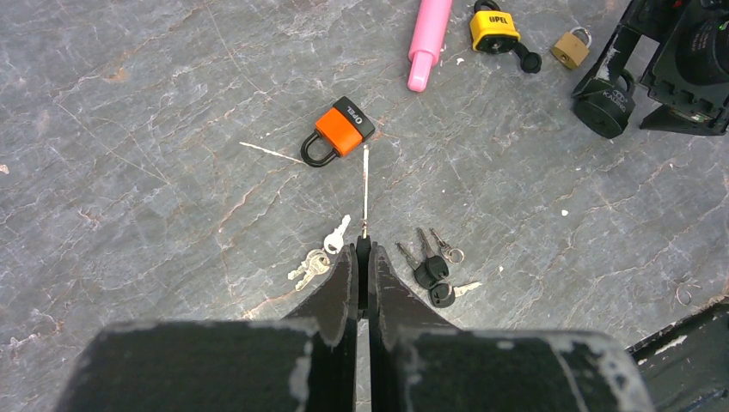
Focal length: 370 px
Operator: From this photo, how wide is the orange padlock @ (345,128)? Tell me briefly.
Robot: Best guess: 1.7 in.
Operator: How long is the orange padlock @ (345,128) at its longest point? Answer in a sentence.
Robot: It's about 2.8 in long.
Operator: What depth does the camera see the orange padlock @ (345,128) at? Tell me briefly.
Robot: Roughly 14.0 in.
